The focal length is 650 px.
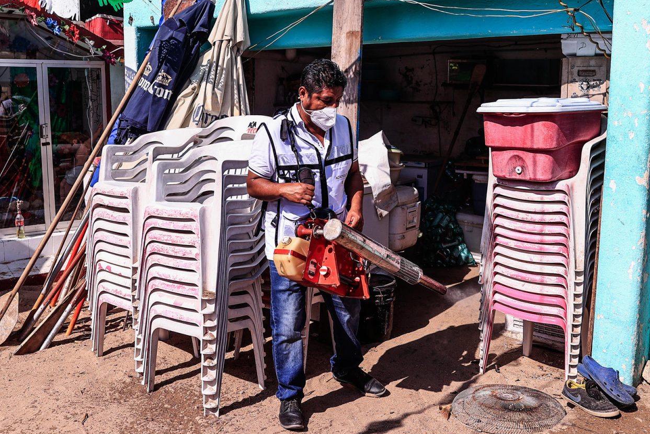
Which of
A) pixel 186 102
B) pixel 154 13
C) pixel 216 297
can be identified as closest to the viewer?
pixel 216 297

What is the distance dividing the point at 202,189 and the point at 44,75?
4.30 meters

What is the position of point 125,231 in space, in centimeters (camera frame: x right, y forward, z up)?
(-138, 445, -10)

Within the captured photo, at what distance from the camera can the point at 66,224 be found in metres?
7.98

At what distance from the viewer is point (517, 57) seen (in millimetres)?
9007

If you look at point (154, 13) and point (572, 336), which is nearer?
point (572, 336)

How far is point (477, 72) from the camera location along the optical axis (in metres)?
9.03

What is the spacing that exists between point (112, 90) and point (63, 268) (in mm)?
3173

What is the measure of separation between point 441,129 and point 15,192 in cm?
597

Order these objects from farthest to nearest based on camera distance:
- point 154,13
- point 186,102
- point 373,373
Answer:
point 154,13, point 186,102, point 373,373

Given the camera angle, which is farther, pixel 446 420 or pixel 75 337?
pixel 75 337

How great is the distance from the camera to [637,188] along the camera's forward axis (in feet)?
13.1

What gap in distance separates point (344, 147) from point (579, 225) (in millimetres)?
1521

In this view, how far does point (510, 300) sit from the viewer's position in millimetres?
4381

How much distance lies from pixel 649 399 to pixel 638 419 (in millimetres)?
281

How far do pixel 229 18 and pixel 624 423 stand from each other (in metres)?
4.69

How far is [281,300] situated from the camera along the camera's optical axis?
3761 mm

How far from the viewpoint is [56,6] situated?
406 inches

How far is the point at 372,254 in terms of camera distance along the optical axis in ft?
11.6

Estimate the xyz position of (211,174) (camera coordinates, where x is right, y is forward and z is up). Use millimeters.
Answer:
(-809, 4600, 305)

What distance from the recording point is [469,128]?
31.4 feet

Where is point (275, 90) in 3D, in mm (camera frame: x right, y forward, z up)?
(-706, 9184, 1788)

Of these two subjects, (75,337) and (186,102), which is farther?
(186,102)
